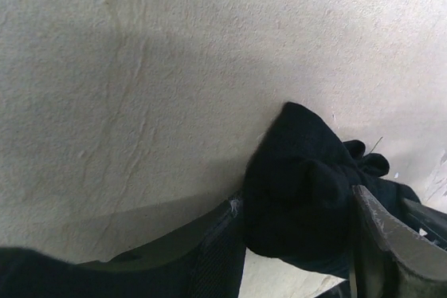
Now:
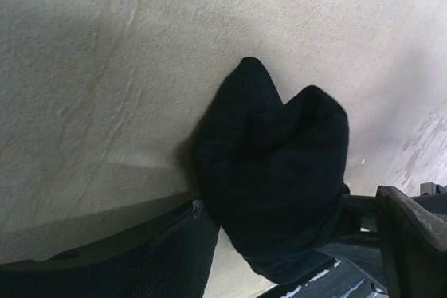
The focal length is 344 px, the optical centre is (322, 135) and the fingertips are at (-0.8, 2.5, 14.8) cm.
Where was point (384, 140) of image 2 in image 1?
[420, 152]
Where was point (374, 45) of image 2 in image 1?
[398, 59]
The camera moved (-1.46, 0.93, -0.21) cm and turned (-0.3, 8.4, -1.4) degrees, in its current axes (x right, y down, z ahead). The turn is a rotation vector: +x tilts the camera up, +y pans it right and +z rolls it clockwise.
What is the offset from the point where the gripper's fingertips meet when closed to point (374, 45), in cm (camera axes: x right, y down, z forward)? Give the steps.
Match in image 1: (398, 59)
Lens distortion: small
Without the rotation = (398, 59) rotated by (0.3, -8.4, 1.4) degrees = (348, 60)
Disparity in x = 348 - 374 = -26 px
Pixels from centre = 348 - 322 = 26 px
Depth = (focal length × move right - pixels from centre × move ahead) / disparity = (344 × (-1.46) - 26 × (-0.21)) / (-26) = (-502.24 - (-5.46)) / (-26) = -496.78 / (-26) = 19.1 cm
Right of the camera = (x - centre x) × depth / focal length = (374 - 322) × 19.1 / 344 = 2.9 cm
Down from the camera = (y - centre y) × depth / focal length = (45 - 135) × 19.1 / 344 = -5.0 cm
From the fingertips = (right, down, depth) - fingertips = (2.9, -5.0, 19.1) - (-0.8, 2.5, 14.8) = (3.7, -7.5, 4.3) cm
Between the fingers? no
